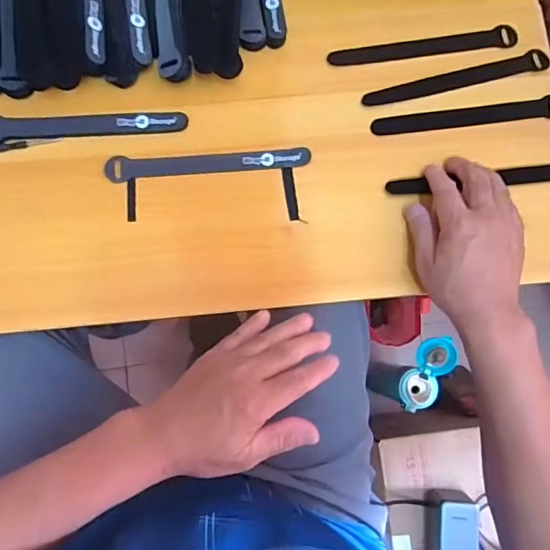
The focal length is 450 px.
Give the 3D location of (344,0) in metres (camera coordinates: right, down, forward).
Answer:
(0.074, -0.291, 0.477)

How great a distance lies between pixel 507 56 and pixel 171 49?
344 mm

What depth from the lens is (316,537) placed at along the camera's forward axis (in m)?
0.329

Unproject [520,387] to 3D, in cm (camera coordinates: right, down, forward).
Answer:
(19.2, 8.8, 35.1)

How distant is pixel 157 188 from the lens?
0.445m

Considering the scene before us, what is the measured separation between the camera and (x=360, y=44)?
469 mm

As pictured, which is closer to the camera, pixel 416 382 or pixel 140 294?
pixel 140 294

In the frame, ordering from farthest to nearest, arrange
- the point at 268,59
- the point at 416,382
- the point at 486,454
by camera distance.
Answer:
the point at 416,382, the point at 268,59, the point at 486,454

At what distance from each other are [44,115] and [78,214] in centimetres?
11.2

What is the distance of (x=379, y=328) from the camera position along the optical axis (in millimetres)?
879

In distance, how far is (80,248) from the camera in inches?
16.90

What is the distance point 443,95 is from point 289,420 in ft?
1.181

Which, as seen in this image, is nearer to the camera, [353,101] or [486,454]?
[486,454]

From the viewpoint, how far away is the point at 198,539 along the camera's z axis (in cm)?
30.5

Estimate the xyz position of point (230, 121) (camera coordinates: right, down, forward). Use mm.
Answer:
(-45, -155, 455)

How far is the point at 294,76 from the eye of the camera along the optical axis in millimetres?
464

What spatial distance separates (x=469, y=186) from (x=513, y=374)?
0.165 metres

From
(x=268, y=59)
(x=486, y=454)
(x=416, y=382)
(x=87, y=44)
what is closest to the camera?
(x=486, y=454)

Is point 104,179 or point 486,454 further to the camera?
point 104,179

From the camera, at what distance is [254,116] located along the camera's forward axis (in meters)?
0.458

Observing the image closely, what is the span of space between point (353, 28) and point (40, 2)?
0.305 m

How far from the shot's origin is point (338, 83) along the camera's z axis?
1.520 feet

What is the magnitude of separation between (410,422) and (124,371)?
55.2 cm
